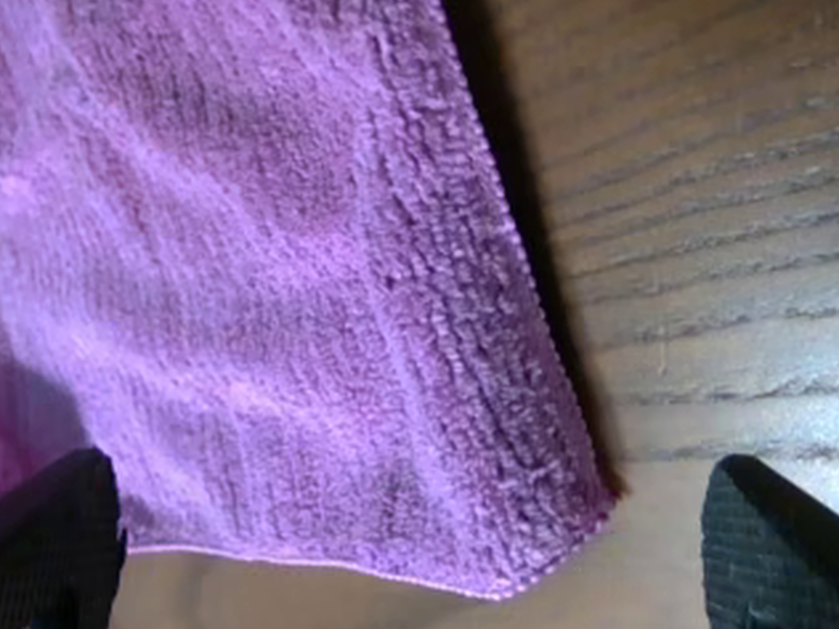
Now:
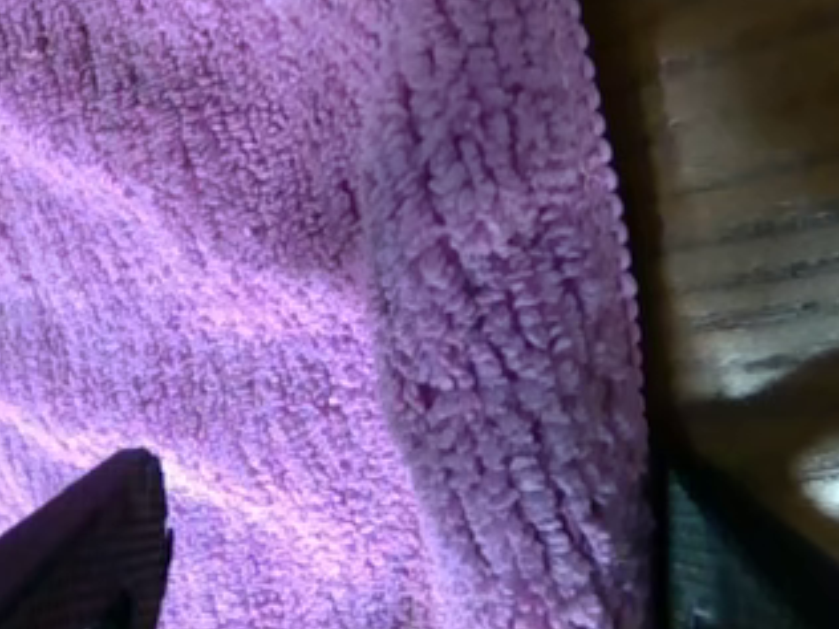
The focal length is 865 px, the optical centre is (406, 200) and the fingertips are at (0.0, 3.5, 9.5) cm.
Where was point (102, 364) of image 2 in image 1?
[203, 317]
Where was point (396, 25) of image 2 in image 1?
[365, 79]
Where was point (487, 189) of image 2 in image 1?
[412, 165]
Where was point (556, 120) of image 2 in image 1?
[449, 126]
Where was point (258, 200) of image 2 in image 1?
[302, 191]
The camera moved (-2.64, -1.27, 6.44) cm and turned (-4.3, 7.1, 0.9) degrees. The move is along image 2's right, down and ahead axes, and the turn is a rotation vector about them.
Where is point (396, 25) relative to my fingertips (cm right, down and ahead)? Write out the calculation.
Same point in image 1: (365, 79)
Lens distortion: small
With the camera's turn undone = (365, 79) rotated by (4.3, -7.1, -0.9) degrees = (253, 11)
Disparity in x = 253 − 396 = -143 px
Pixels from centre = 253 − 406 = -153 px
Depth = (focal length × move right − pixels from centre × move ahead) ÷ disparity = (865 × (-2.64) − (-153) × 6.44) ÷ (-143) = (-2283.6 − (-985.32)) ÷ (-143) = -1298.28 ÷ (-143) = 9.1 cm
Right of the camera = (x − centre x) × depth ÷ focal length = (396 − 406) × 9.1 ÷ 865 = -0.1 cm
Down from the camera = (y − centre y) × depth ÷ focal length = (25 − 200) × 9.1 ÷ 865 = -1.8 cm
Offset = (right, down, depth) − fingertips = (-0.1, -1.8, 9.1) − (0.0, 3.5, 9.5) = (-0.1, -5.3, -0.4) cm
Between the fingers? no
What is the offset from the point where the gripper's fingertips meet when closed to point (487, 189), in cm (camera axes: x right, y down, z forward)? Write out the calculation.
Same point in image 1: (412, 165)
Lens distortion: small
With the camera's turn undone = (412, 165) rotated by (4.3, -7.1, -0.9) degrees = (303, 100)
Disparity in x = 303 − 487 = -184 px
Pixels from centre = 303 − 406 = -103 px
Depth = (focal length × move right − pixels from centre × move ahead) ÷ disparity = (865 × (-2.64) − (-103) × 6.44) ÷ (-184) = (-2283.6 − (-663.32)) ÷ (-184) = -1620.28 ÷ (-184) = 8.8 cm
Right of the camera = (x − centre x) × depth ÷ focal length = (487 − 406) × 8.8 ÷ 865 = 0.8 cm
Down from the camera = (y − centre y) × depth ÷ focal length = (189 − 200) × 8.8 ÷ 865 = -0.1 cm
Offset = (right, down, depth) − fingertips = (0.8, -0.1, 8.8) − (0.0, 3.5, 9.5) = (0.8, -3.6, -0.7) cm
Between the fingers? no
